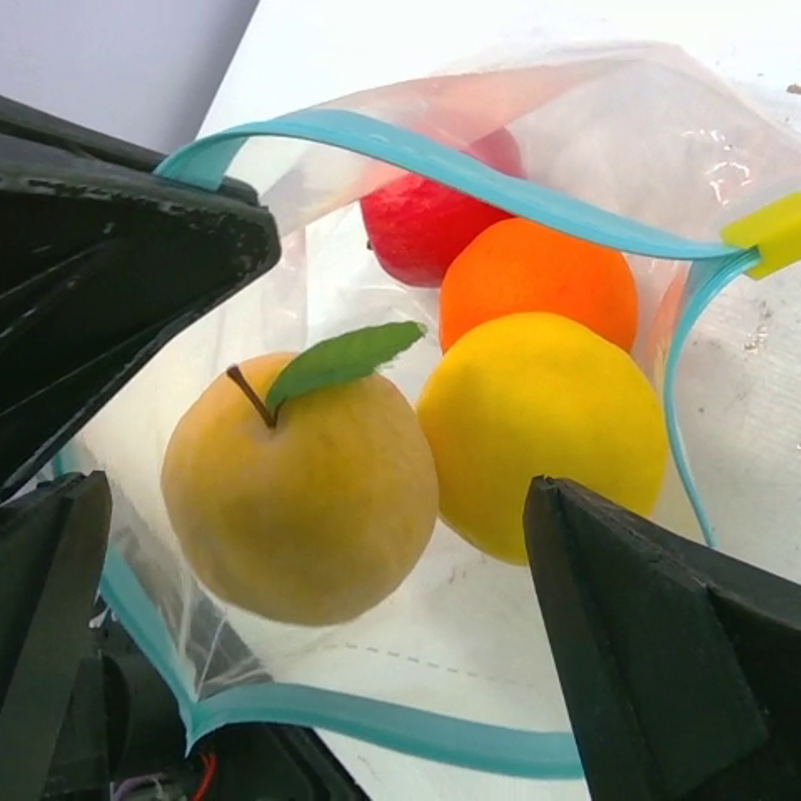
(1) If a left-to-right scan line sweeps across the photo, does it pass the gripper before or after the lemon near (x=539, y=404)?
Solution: Before.
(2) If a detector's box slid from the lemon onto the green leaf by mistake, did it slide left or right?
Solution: Left.
